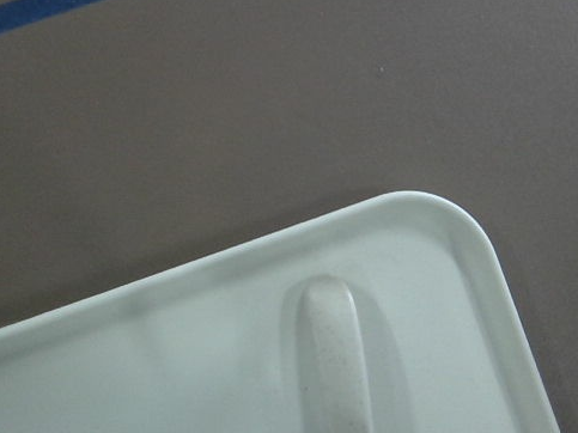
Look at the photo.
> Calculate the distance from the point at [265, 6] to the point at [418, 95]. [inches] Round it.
3 inches
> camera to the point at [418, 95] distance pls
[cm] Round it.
22 centimetres
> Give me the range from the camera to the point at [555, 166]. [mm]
223 millimetres
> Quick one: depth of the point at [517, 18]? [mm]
225 millimetres
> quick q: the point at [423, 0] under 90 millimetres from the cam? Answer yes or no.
no
